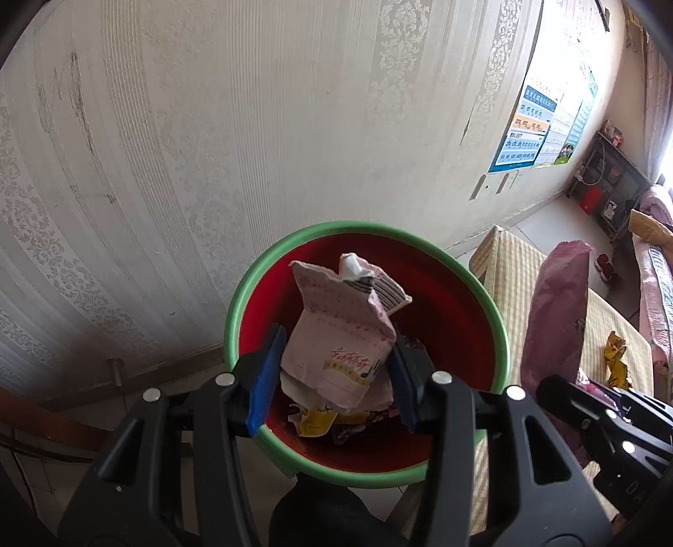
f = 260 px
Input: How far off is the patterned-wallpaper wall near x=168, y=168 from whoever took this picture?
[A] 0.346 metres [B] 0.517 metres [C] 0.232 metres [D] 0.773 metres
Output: [C] 0.232 metres
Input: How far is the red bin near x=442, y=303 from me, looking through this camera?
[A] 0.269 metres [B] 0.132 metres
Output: [A] 0.269 metres
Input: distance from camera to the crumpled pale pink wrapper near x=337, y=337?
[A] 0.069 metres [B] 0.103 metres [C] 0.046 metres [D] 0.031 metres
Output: [B] 0.103 metres
